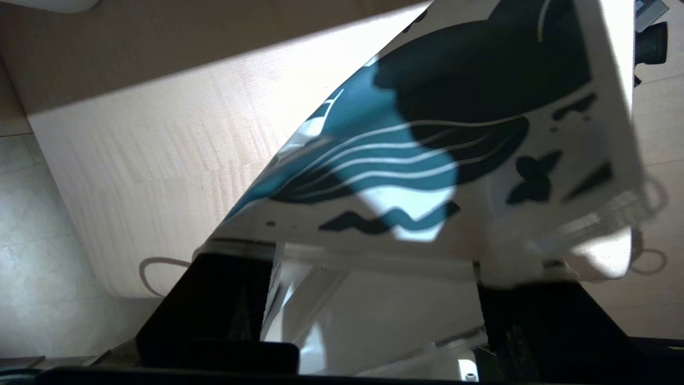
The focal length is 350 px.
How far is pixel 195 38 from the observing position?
252 mm

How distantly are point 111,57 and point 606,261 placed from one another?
0.398 meters

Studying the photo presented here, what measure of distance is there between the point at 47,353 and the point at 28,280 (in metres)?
0.507

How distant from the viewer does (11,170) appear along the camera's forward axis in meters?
1.429

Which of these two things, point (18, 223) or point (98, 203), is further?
point (18, 223)

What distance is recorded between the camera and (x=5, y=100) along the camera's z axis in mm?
305

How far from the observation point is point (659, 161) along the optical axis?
806 mm

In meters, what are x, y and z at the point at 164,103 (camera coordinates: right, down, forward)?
(-0.146, -0.073, 0.278)

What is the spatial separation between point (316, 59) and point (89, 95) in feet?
0.709

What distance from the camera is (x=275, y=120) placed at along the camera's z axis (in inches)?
9.95

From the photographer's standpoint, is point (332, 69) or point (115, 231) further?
point (115, 231)

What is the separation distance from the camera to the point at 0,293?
5.928ft

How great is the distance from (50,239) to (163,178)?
1675 millimetres

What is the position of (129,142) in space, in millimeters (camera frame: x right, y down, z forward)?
(-191, -45, 301)

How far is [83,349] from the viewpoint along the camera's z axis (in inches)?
68.77

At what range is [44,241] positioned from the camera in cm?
152.1

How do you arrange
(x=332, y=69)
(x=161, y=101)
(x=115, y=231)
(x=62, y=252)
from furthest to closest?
1. (x=62, y=252)
2. (x=115, y=231)
3. (x=161, y=101)
4. (x=332, y=69)
